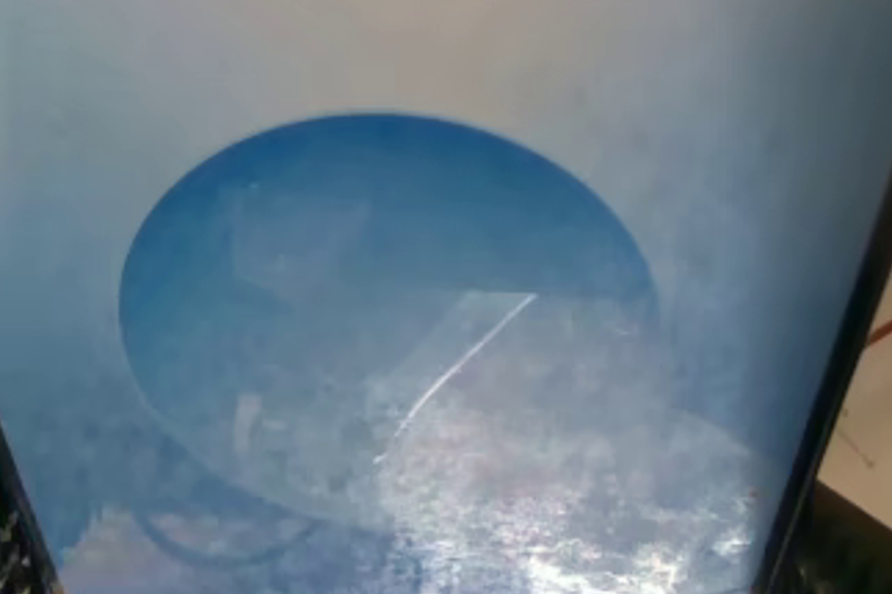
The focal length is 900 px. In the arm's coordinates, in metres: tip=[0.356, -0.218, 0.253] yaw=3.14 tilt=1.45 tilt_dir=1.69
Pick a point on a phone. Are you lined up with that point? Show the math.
Phone: at (404, 23)
Going straight down, the gripper lands at: (392, 517)
Error right in the picture ≈ 0.039 m
Error up in the picture ≈ 0.015 m
Picture right, in the arm's axes = (cos(yaw), sin(yaw)) = (cos(3.14), sin(3.14)) = (-1.000, 0.002)
Picture up, in the arm's axes = (-sin(yaw), cos(yaw)) = (-0.002, -1.000)
Move = error right * picture right + error up * picture up = 0.039 * (-1.000, 0.002) + 0.015 * (-0.002, -1.000) = (-0.039, -0.015) m
New position = tip + move = (0.356, -0.218) + (-0.039, -0.015) = (0.317, -0.233) m
Length of the move = sqrt((-0.039)^2 + (-0.015)^2) = 0.042 m
Lined up (within 0.02 m)? 0.042 >= 0.02, so no
